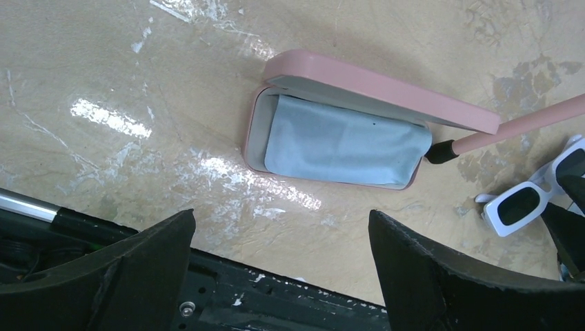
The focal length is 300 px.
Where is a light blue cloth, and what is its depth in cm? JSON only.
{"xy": [334, 144], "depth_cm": 24.1}
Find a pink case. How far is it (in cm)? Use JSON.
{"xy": [305, 75], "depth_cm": 15.1}
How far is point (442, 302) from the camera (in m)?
0.076
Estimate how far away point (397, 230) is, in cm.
11.2
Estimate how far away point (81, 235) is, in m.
0.221
